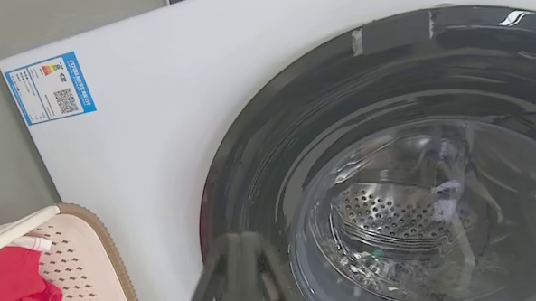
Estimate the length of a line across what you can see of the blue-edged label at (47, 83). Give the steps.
Real size ≈ 6.2 cm
Edge pixels: (40, 62), (59, 118)
Size in pixels = sqrt((59 - 40)^2 + (118 - 62)^2) = 59 px
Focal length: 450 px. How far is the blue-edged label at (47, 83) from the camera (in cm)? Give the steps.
Distance from the camera = focal length * real size / size in pixels = 450 * 6.2 / 59 = 47.3 cm
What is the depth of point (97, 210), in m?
0.547
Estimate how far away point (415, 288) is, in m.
0.526
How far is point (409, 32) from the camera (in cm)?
37.0
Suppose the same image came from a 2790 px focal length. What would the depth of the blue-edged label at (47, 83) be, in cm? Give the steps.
Distance from the camera = focal length * real size / size in pixels = 2790 * 6.2 / 59 = 293.2 cm
